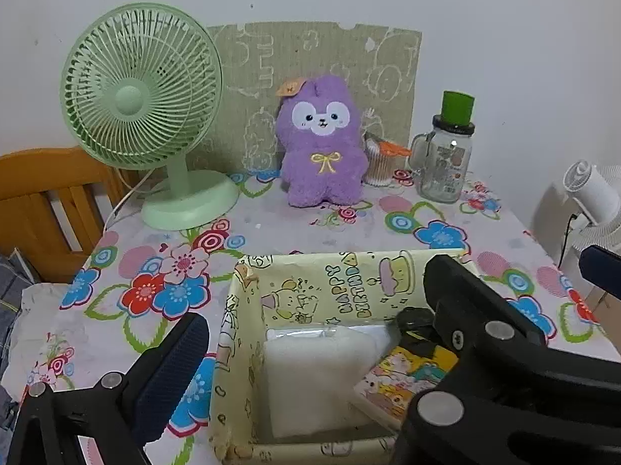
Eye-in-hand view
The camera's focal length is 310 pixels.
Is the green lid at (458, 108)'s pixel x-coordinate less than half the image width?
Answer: no
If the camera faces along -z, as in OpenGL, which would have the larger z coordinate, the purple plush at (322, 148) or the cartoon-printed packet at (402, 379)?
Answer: the cartoon-printed packet
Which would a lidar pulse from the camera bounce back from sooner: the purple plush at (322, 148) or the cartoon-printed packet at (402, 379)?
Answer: the cartoon-printed packet
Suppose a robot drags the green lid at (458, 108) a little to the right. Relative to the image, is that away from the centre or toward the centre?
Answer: away from the centre
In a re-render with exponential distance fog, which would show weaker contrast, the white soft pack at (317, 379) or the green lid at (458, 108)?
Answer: the green lid
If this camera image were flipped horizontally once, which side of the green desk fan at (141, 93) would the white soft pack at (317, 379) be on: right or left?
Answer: left
